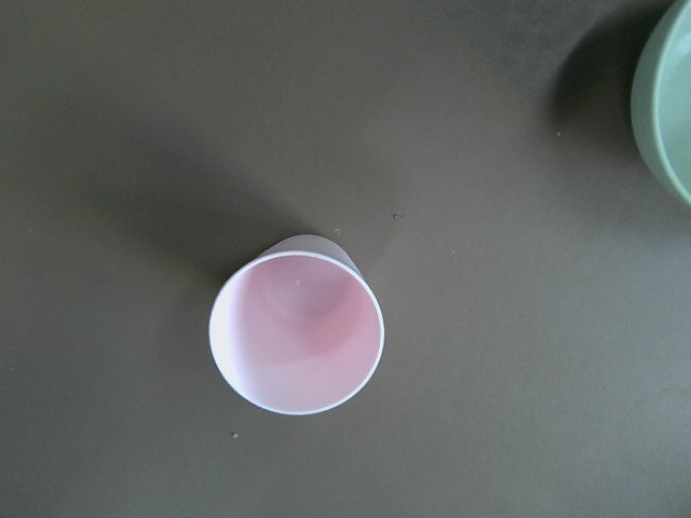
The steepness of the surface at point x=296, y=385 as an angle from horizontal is 71°.
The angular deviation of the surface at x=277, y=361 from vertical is 11°.
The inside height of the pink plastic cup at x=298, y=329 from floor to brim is 3 inches.
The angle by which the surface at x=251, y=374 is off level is 70°.
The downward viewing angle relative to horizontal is 75°.
